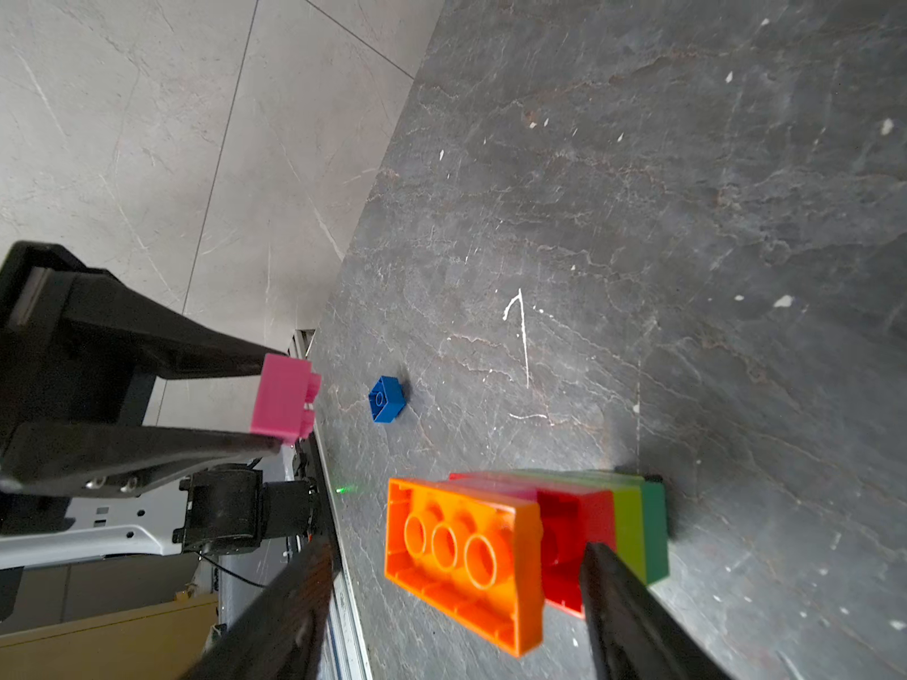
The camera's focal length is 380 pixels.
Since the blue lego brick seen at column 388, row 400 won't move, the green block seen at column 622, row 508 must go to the left in the image to meet it.
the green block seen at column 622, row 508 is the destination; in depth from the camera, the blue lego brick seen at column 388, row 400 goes closer
